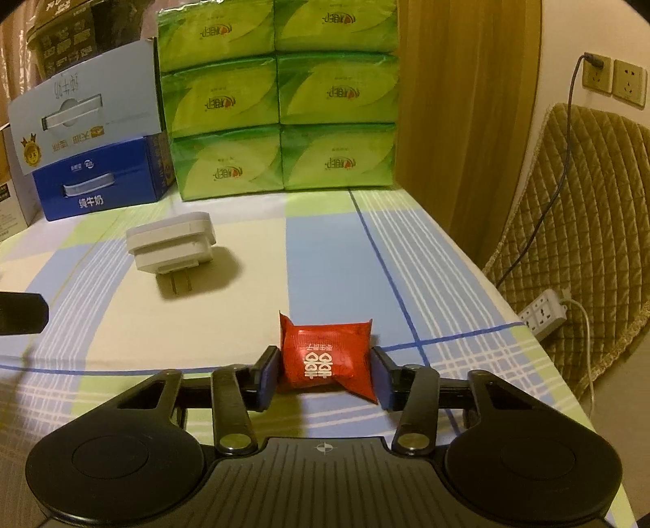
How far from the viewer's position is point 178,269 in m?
0.223

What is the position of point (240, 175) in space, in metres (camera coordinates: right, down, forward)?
(-0.097, -0.121, 0.327)

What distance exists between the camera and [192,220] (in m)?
0.187

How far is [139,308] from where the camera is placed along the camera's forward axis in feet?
0.642

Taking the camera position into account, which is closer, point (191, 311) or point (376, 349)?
point (376, 349)

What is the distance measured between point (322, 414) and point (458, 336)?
101 millimetres

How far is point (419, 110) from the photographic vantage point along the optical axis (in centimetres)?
52.1

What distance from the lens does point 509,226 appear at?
0.627 meters

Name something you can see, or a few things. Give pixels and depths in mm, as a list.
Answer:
- red candy packet (327, 358): 146 mm
- white plug adapter (170, 247): 183 mm
- quilted chair (577, 227): 438 mm
- power strip (542, 312): 477 mm

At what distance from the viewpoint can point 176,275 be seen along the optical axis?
0.737 feet

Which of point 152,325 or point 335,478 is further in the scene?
point 152,325

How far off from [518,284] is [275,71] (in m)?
0.656

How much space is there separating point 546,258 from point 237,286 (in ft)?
2.041

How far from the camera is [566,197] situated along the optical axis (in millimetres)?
455

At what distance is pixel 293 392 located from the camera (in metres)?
0.152

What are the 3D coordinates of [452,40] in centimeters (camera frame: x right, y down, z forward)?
(25.4, -47.5, 42.1)

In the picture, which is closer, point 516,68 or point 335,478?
point 335,478

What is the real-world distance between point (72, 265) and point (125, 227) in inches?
3.15
